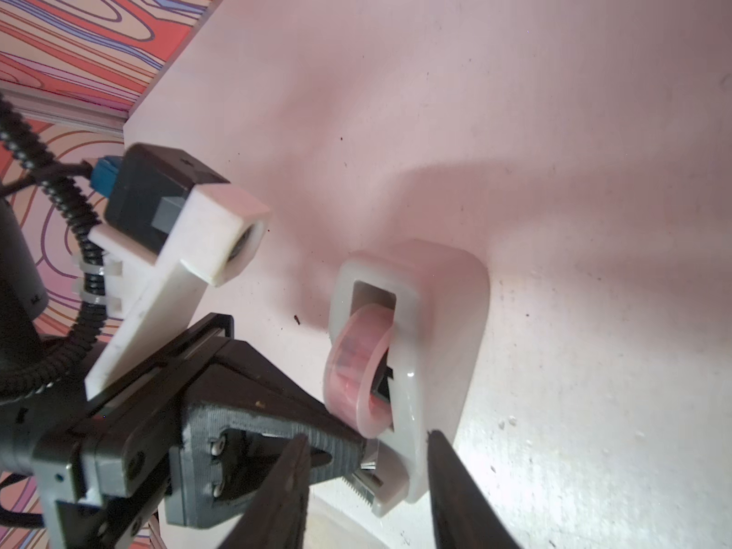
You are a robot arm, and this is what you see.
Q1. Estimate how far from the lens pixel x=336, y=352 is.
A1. 133 millimetres

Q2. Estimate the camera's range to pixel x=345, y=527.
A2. 229 millimetres

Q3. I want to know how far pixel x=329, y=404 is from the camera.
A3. 137 millimetres

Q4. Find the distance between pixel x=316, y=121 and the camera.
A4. 220 millimetres

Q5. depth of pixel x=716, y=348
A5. 99 millimetres

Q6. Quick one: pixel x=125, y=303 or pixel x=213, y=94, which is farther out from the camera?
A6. Pixel x=213, y=94

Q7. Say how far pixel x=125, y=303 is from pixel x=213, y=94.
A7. 278 millimetres

